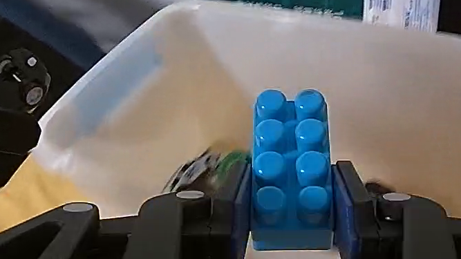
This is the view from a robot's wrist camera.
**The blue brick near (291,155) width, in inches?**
0.8 inches

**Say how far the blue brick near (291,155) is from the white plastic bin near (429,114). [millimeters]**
243 millimeters

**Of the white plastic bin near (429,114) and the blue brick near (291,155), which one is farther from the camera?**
The white plastic bin

